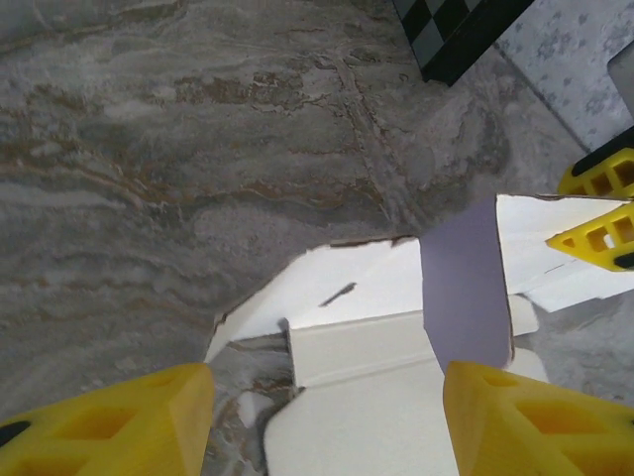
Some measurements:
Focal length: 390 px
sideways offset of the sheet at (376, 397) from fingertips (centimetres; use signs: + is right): 3.6
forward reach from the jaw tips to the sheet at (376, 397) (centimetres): 12.8
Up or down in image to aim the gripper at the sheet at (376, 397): down
